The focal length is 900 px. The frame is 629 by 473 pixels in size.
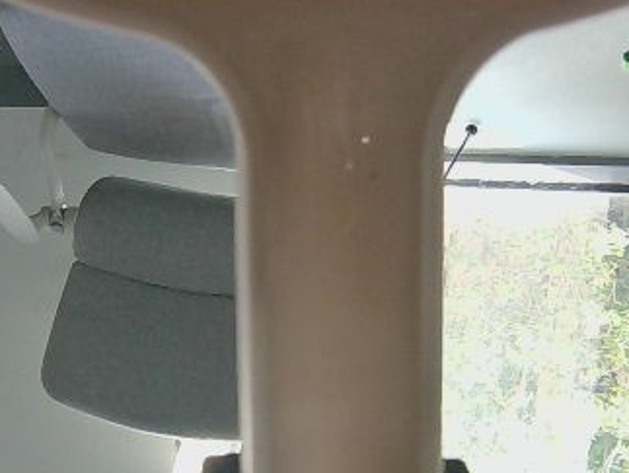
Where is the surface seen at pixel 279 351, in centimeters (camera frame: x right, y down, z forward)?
(-0.5, 1.7, 13.3)

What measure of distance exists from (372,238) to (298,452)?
0.109 ft

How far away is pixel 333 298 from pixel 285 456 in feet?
0.081

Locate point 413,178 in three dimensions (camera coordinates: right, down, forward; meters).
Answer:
(0.015, -0.008, 0.134)

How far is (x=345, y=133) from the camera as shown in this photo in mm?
133

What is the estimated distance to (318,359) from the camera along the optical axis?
131mm

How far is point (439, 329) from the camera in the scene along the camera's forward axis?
0.137 meters

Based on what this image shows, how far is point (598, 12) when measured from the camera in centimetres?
14.2

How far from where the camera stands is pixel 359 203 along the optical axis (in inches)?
5.22

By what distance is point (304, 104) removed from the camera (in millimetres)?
134

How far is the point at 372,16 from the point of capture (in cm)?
13.7

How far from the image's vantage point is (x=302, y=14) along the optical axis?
13.8 centimetres

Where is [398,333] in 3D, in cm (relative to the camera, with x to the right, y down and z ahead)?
(1.2, 1.4, 13.2)

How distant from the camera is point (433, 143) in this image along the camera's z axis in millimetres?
136

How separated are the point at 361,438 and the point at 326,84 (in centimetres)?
5.2

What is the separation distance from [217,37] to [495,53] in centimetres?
4.2
